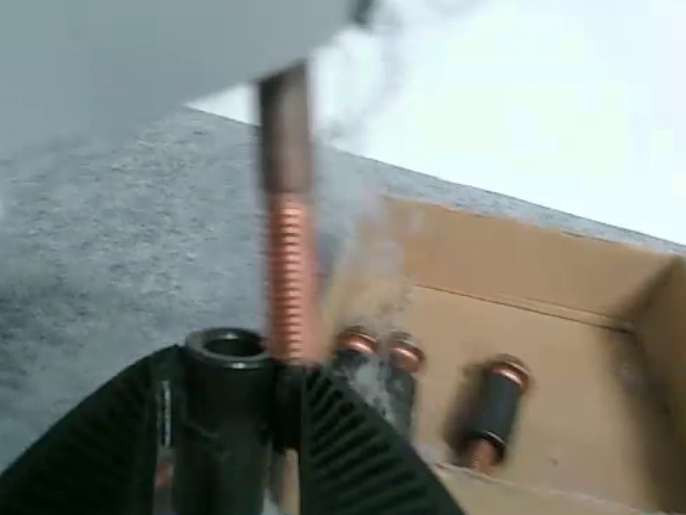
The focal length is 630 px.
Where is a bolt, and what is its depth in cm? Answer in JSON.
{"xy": [507, 375], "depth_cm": 26.0}
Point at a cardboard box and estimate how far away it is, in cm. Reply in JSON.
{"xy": [486, 263], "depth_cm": 31.7}
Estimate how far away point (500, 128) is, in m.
0.424
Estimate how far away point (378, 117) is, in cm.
45.7
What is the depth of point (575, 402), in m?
0.275
